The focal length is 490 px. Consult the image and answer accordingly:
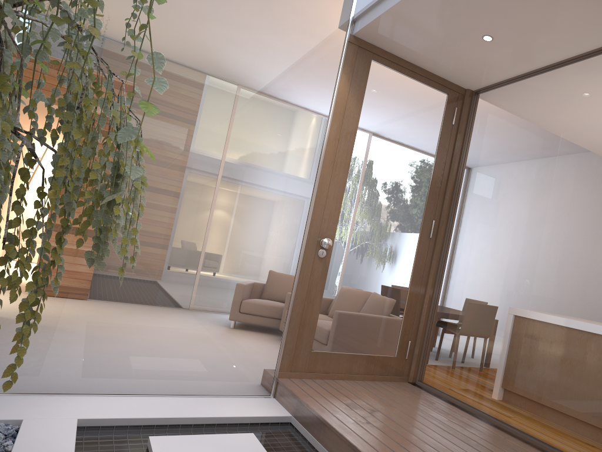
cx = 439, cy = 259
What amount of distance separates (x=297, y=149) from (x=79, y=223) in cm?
220

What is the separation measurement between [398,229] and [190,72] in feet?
5.71

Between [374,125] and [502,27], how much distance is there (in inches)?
45.5

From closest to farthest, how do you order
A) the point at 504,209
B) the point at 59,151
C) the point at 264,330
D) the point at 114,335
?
the point at 59,151, the point at 114,335, the point at 264,330, the point at 504,209

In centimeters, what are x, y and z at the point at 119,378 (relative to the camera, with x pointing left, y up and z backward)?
(186, -69, -288)

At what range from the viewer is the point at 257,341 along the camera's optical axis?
3.32 metres

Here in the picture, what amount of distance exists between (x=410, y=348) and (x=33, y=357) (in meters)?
2.39

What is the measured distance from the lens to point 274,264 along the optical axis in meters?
3.35

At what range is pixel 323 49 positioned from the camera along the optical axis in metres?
3.42

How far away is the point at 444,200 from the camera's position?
4.08 meters

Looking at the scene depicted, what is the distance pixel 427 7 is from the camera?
9.85ft

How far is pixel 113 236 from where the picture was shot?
109cm

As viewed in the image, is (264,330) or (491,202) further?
(491,202)

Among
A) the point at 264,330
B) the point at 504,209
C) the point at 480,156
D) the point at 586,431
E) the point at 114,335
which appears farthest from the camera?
the point at 480,156

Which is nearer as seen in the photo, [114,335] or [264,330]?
[114,335]

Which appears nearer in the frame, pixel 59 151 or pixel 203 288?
pixel 59 151

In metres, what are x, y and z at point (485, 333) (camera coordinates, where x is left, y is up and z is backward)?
(-0.33, -0.52, -3.48)

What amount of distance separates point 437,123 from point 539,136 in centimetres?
97

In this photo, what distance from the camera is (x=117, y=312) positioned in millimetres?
2856

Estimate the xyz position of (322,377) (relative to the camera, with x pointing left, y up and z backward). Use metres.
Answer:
(0.84, -0.86, -3.59)

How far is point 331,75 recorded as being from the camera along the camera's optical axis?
11.4ft

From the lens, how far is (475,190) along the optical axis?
388 cm

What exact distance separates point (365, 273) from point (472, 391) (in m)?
1.18
